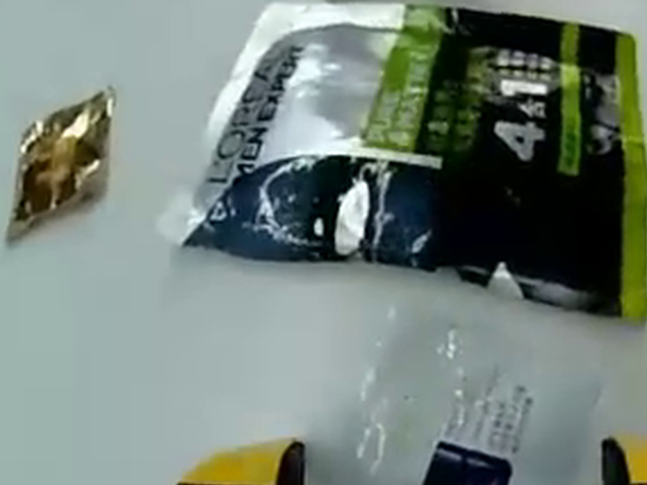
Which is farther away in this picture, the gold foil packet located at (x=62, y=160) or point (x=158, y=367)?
The gold foil packet located at (x=62, y=160).
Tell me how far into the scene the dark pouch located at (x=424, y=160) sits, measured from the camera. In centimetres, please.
About 14.6cm.
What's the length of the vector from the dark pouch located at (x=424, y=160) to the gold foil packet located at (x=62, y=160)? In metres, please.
About 0.159m.
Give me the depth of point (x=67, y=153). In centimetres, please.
About 19.5cm.
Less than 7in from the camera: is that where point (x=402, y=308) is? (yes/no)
Yes.
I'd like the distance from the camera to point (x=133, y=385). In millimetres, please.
About 146mm.
